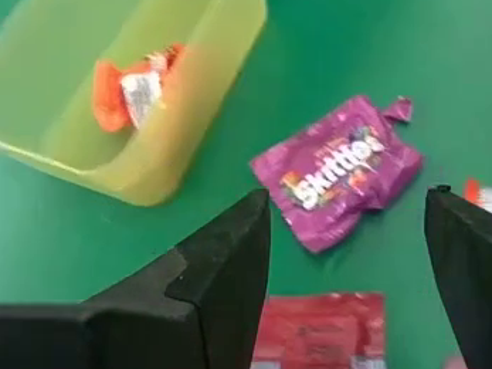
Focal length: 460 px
Imagine someone sliding the red packet near column 325, row 329 over to the orange packet near column 135, row 87. Right or left, in the image? -> left
To bring the orange packet near column 135, row 87 to the magenta packet near column 339, row 169, should the robot move it toward the left or the right side of the image? -> right
Does the magenta packet near column 339, row 169 come in wider than 130 mm? Yes or no? -> no
Direction in the image for moving the red packet near column 325, row 329 to the orange packet near column 135, row 87? Answer up or down. -> up
If someone slid the magenta packet near column 339, row 169 over to the red packet near column 325, row 329, would it travel up or down in the frame? -> down
